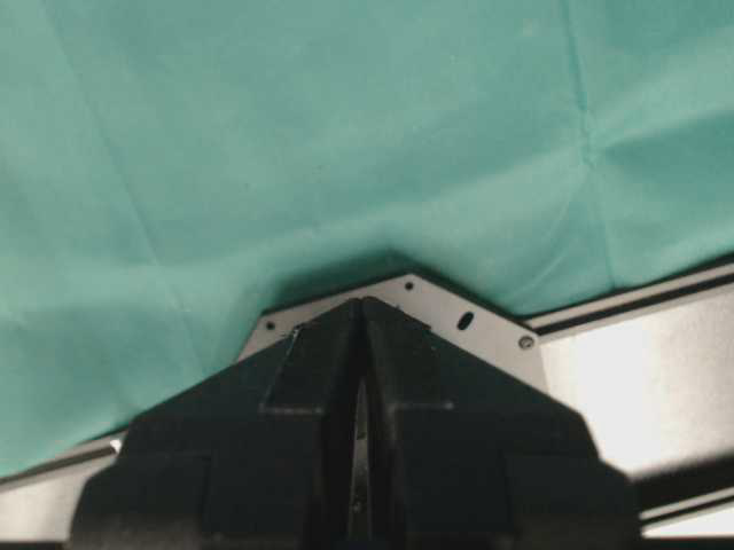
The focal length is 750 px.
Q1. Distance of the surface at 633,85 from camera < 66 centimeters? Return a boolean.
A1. True

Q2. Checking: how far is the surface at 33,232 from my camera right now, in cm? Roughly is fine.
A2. Looks like 39 centimeters.

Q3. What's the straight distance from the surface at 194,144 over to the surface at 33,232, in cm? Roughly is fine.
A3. Best guess: 10 centimeters.

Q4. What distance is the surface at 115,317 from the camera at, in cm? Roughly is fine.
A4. Estimated at 41 centimeters.

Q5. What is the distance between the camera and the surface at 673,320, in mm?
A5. That's 448 millimeters.

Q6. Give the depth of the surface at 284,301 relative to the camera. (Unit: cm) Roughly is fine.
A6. The surface at 284,301 sits about 41 centimeters away.

